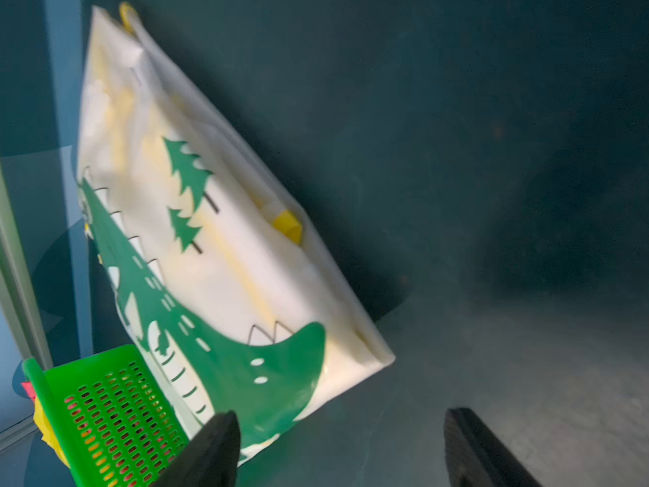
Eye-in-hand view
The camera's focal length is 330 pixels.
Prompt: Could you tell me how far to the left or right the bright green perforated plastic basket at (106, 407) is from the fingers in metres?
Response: left: 0.228 m

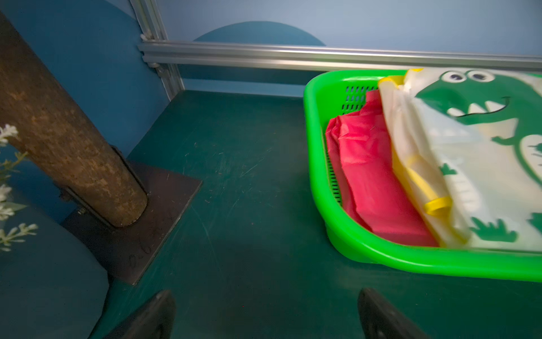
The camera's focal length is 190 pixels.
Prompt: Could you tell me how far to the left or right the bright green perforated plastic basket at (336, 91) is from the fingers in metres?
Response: right: 0.100 m

